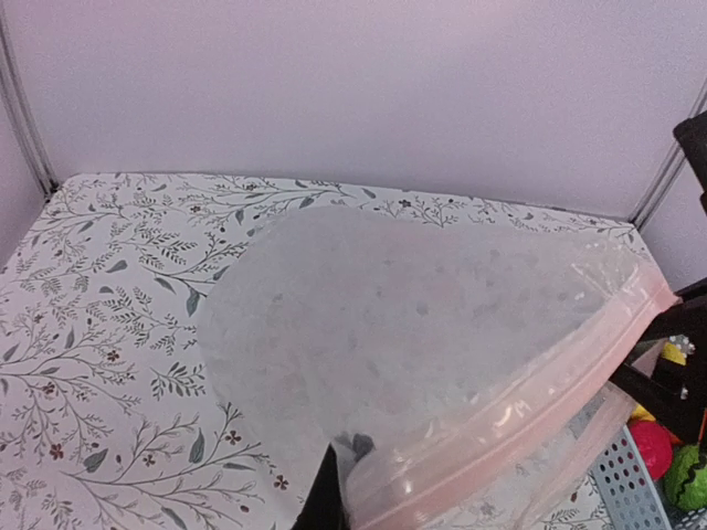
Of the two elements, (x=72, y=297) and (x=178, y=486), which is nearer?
(x=178, y=486)

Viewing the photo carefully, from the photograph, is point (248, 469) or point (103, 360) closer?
point (248, 469)

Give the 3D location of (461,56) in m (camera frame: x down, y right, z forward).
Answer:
(-0.274, 0.150, 0.443)

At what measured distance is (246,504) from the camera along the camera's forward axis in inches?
10.82

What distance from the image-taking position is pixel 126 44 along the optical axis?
0.407 metres

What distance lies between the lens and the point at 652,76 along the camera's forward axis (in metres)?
0.422

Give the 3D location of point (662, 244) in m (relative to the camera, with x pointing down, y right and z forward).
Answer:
(-0.032, 0.630, 0.580)

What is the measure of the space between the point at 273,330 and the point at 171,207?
0.885 feet

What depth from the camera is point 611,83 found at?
1.459 ft

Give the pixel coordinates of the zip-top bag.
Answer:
[420,321]

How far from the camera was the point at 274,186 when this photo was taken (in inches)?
22.32

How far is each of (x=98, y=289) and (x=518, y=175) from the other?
656 millimetres

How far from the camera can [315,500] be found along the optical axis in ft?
0.209

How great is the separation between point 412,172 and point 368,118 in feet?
0.395

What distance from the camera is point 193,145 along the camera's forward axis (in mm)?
542

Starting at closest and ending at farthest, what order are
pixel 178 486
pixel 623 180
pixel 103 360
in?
pixel 178 486, pixel 103 360, pixel 623 180

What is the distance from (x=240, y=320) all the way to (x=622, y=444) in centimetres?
41.6

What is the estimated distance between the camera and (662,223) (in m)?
0.582
